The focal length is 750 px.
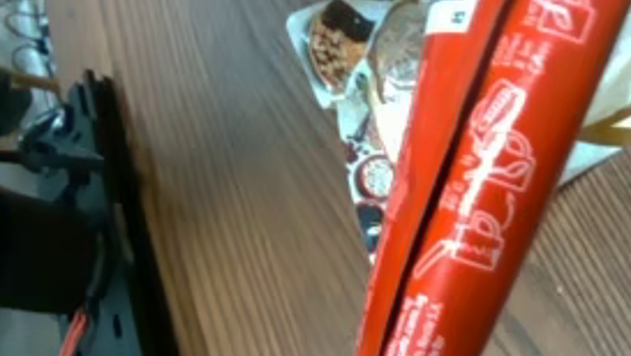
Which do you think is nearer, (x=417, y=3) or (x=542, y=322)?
(x=542, y=322)

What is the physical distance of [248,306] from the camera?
1.267ft

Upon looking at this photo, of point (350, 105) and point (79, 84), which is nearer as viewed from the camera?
point (350, 105)

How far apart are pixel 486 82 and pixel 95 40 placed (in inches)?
22.12

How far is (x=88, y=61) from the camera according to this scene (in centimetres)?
59.8

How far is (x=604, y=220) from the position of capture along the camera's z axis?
26.5 cm

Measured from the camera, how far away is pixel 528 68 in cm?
7.7

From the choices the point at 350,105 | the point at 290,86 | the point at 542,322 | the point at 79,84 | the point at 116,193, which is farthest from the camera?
the point at 79,84

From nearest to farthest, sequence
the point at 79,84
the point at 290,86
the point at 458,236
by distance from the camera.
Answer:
the point at 458,236 < the point at 290,86 < the point at 79,84

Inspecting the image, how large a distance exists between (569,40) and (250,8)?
401 mm

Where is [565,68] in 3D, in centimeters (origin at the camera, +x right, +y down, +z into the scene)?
(2.6, -1.1, 7.7)

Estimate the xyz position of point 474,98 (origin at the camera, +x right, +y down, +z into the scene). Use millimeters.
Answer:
(17, -8, 79)

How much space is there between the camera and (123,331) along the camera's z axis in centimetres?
41.2

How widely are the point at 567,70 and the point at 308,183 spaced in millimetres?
307

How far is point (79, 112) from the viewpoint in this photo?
0.538m

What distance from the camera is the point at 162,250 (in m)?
0.456

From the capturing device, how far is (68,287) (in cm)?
43.4

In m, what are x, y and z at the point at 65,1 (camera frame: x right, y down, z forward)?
(-0.206, -0.145, 0.662)

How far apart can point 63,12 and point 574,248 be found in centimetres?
52.1

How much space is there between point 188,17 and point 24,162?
0.140m

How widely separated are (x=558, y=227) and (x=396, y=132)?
7.4 cm

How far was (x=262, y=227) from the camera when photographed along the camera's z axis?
39.8cm
